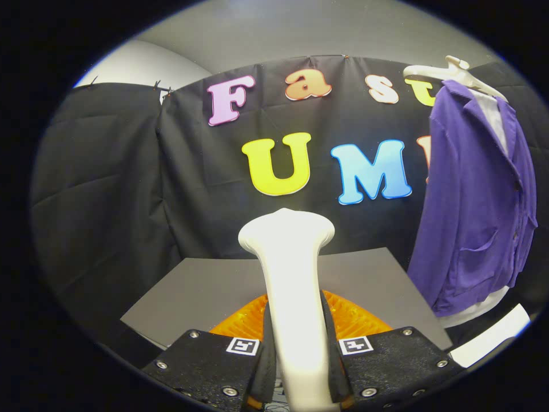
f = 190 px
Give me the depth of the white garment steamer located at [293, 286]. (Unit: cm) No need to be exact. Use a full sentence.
The camera sees the white garment steamer located at [293, 286] at a depth of 12 centimeters.
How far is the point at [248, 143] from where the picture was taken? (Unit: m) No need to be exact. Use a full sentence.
The range from the camera to the point at [248, 143] is 0.84 meters.
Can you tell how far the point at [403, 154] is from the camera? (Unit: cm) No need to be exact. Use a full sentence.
The range from the camera to the point at [403, 154] is 67 centimeters.
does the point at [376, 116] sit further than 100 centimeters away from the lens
No
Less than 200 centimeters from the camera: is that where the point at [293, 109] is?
Yes
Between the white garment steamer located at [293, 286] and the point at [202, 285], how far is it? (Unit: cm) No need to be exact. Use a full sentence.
The estimated distance from the white garment steamer located at [293, 286] to the point at [202, 285] is 30 centimeters.
